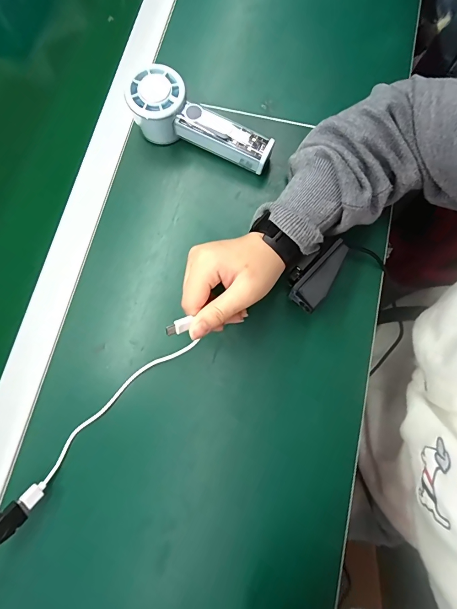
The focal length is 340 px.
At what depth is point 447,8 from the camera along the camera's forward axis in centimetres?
38.9

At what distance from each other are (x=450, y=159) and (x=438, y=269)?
0.68 metres

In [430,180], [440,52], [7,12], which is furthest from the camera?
[7,12]

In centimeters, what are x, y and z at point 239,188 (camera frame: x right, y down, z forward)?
(1.3, -12.9, 34.7)

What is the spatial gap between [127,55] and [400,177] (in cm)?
34.9

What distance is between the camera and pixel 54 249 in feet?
1.15

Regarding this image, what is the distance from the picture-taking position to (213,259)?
25.9 centimetres

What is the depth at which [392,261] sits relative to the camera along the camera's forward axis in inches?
34.50

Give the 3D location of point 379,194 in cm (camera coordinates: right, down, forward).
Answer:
(13.5, -10.2, 28.8)

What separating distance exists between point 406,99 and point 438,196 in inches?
3.81

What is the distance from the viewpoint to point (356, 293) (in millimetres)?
339

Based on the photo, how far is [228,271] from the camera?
26.4cm

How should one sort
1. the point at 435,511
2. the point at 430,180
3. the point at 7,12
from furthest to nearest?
the point at 7,12 > the point at 430,180 > the point at 435,511

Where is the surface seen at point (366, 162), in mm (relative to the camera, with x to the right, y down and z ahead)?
(121, -128, 277)

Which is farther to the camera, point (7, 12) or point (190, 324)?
point (7, 12)

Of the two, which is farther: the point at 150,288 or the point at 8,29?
the point at 8,29

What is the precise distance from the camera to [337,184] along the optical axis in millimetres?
283

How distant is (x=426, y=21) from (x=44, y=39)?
0.65 metres

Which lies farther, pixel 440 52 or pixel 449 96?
pixel 440 52

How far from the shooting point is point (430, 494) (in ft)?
0.84

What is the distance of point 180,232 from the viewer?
348mm

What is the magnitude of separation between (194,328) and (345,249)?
0.527 feet

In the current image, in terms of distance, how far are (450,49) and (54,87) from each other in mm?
717
